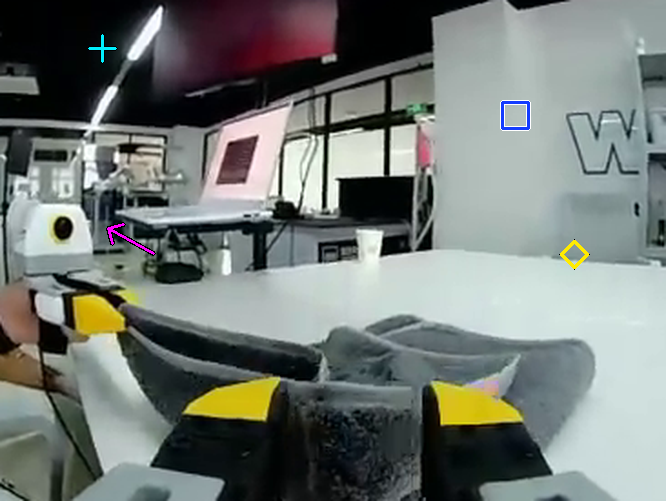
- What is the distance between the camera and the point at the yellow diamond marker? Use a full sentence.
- The camera sees the point at the yellow diamond marker at a depth of 7 ft.
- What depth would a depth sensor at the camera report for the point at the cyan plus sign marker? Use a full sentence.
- Judging by eye, the point at the cyan plus sign marker is 11 ft from the camera.
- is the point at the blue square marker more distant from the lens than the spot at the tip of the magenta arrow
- No.
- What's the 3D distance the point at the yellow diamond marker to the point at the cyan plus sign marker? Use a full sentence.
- Going straight from the point at the yellow diamond marker to the point at the cyan plus sign marker covers 16 ft.
